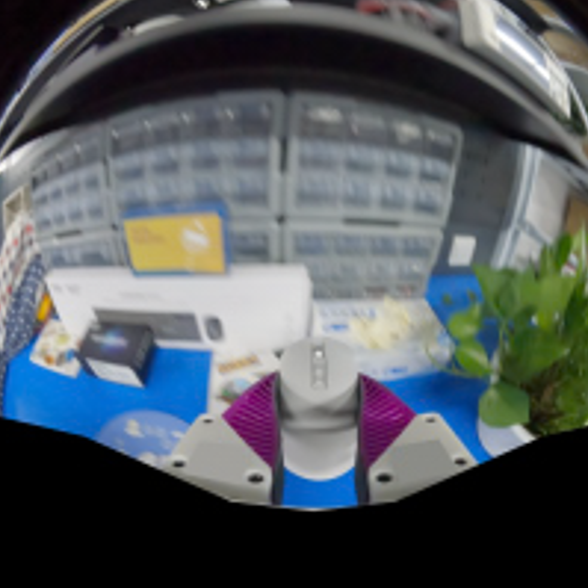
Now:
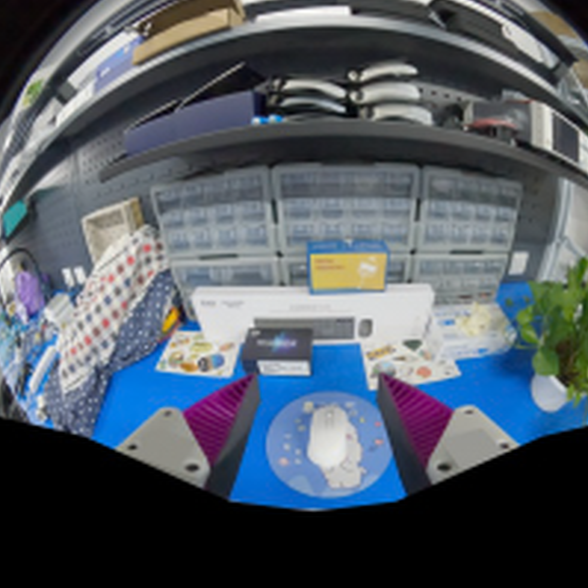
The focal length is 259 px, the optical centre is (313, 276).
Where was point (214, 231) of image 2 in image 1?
[65, 205]
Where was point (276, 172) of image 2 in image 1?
[109, 125]
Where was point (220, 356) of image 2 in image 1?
[72, 350]
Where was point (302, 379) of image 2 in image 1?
[135, 391]
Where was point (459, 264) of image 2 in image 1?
[361, 240]
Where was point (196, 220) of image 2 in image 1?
[54, 193]
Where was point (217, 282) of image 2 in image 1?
[69, 264]
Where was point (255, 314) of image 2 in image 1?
[92, 303]
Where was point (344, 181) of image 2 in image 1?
[178, 123]
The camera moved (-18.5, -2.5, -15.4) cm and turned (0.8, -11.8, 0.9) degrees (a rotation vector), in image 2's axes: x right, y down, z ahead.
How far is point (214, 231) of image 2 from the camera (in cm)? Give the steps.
Match in image 1: (65, 205)
Lens distortion: too large to triangulate
Depth by eye ≈ 52.5 cm
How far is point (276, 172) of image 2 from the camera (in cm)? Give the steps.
Match in image 1: (109, 125)
Lens distortion: too large to triangulate
Depth by eye ≈ 45.2 cm
